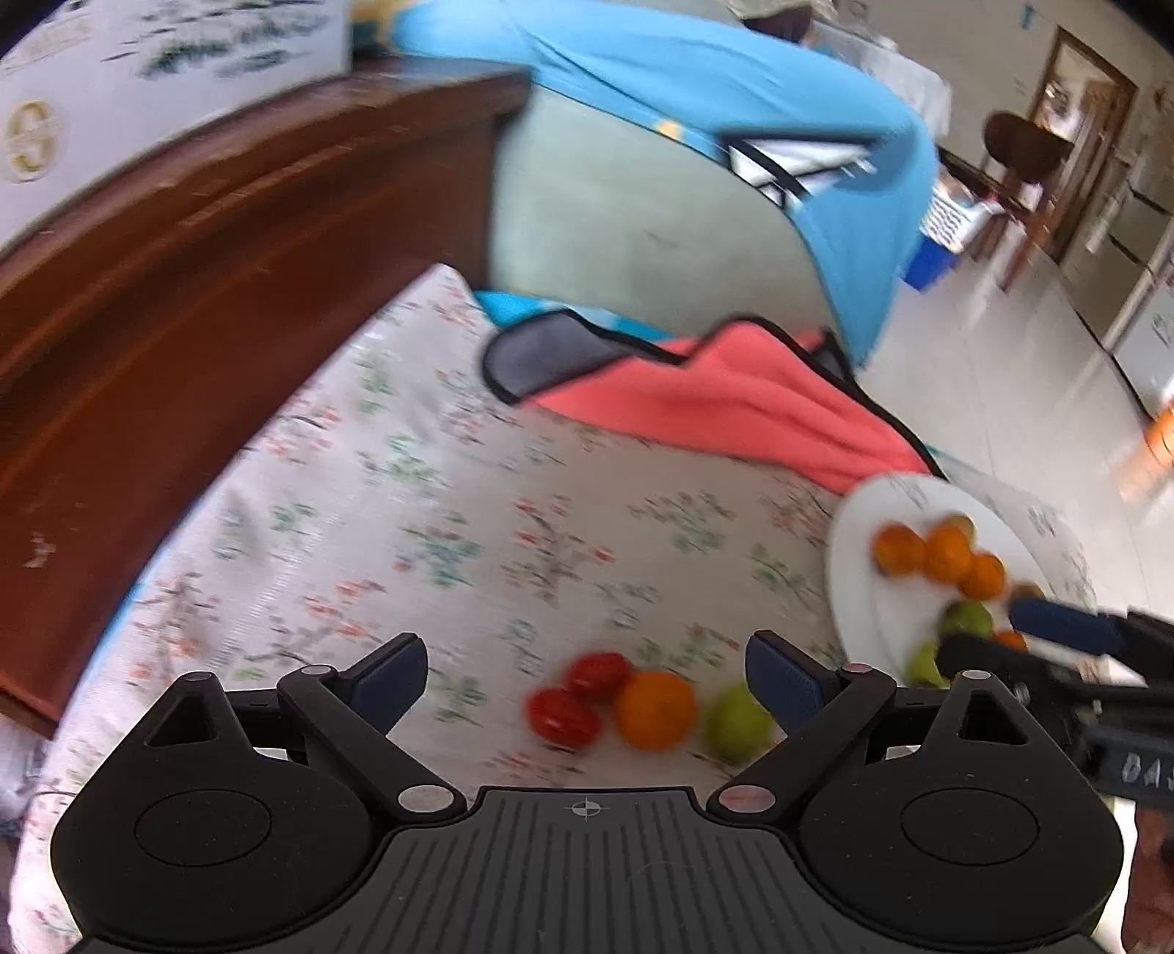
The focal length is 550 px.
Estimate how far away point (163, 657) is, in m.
0.172
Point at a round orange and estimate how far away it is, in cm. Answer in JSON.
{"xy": [654, 704], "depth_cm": 19.6}
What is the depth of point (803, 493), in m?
0.313
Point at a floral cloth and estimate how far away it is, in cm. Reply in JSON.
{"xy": [397, 501], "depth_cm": 26.7}
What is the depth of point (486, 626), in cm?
23.0
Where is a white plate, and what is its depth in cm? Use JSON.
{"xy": [882, 617], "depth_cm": 25.6}
